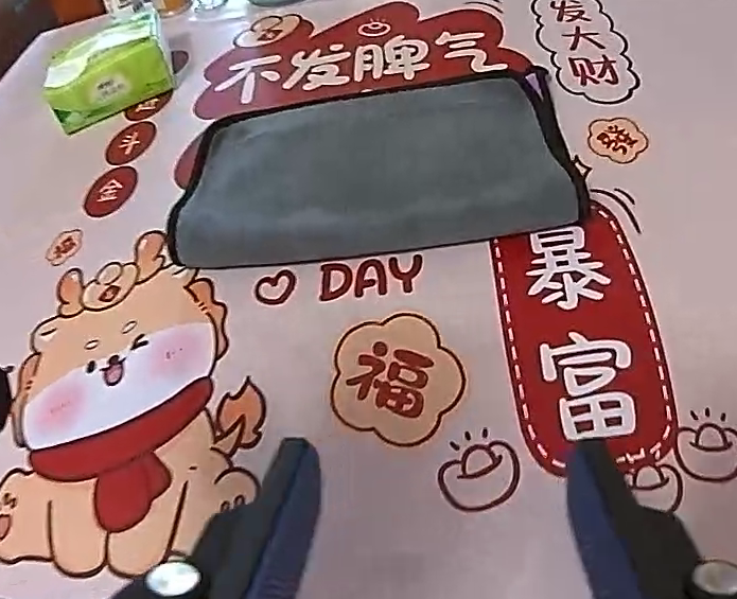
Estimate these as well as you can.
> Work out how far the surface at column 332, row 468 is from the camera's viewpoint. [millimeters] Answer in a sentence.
The depth of the surface at column 332, row 468 is 364 millimeters.
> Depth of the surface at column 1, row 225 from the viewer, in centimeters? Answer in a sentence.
The estimated depth of the surface at column 1, row 225 from the camera is 56.8 centimeters.
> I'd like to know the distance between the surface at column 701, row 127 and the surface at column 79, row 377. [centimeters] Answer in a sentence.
Measured in 3D, the distance from the surface at column 701, row 127 to the surface at column 79, row 377 is 53.0 centimeters.
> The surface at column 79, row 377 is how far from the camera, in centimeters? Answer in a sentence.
The estimated depth of the surface at column 79, row 377 from the camera is 43.7 centimeters.
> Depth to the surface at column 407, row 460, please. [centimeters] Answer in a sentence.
The distance between the lens and the surface at column 407, row 460 is 35.9 centimeters.
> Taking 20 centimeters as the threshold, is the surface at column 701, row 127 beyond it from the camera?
yes
